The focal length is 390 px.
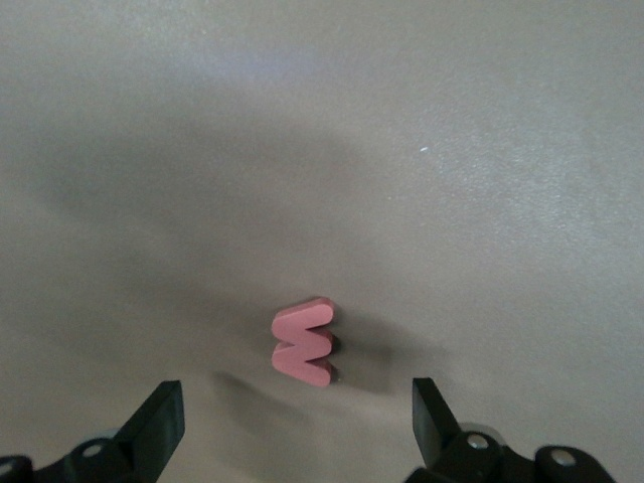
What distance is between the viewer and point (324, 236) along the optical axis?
15.3 centimetres

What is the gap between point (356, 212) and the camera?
0.493 feet

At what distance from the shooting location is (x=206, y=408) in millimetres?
170

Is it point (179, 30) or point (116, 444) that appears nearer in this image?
point (116, 444)

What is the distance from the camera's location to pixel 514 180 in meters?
0.14

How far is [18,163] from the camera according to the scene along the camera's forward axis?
15.2 cm

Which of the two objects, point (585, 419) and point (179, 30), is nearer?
point (179, 30)

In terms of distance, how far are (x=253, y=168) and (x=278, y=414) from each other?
0.10 m

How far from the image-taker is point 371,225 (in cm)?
15.1

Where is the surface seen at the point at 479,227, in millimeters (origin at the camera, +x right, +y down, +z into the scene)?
(60, -6, 149)

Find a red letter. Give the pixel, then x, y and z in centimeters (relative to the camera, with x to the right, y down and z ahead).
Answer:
(303,340), at (-0.8, 3.8, 15.3)

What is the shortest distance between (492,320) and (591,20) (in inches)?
4.45

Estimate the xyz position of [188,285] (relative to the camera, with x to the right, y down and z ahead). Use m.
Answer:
(-0.055, 0.017, 0.159)

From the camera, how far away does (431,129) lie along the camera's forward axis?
0.14 meters

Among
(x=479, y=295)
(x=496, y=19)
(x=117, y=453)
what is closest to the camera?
(x=117, y=453)

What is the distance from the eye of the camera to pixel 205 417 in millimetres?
171

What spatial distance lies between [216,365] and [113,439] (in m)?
0.06

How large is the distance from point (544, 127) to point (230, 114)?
4.54 inches
